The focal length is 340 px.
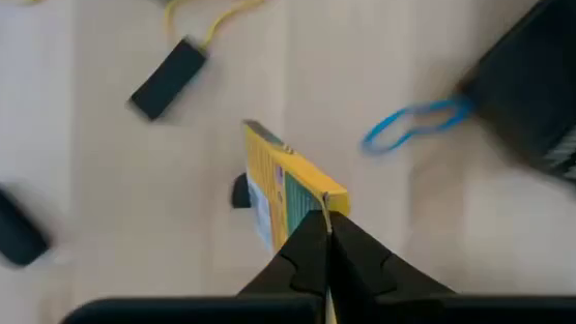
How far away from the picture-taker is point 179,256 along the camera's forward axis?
0.233 meters

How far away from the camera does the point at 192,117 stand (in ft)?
0.765

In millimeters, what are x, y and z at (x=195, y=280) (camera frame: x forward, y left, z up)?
(234, 64, -82)

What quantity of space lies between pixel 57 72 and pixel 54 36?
0.078ft

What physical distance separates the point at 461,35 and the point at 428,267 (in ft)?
0.577

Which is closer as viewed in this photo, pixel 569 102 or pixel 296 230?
pixel 296 230

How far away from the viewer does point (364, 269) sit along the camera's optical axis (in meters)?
0.068

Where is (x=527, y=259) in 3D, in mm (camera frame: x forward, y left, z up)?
(254, -188, -76)

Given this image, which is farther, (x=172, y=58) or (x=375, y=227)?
(x=375, y=227)

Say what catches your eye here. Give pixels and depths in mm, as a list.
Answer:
- yellow-green crayon box (281, 196): 140 mm

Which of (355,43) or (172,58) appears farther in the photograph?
(355,43)

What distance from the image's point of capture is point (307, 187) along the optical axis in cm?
11.1

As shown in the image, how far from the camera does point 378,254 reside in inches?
2.91

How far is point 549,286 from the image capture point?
0.840 feet

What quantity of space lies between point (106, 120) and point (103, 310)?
0.223 metres

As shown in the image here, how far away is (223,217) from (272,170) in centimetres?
10.4

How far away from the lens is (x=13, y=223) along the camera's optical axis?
0.210 meters

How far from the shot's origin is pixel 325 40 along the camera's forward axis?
24.1 cm
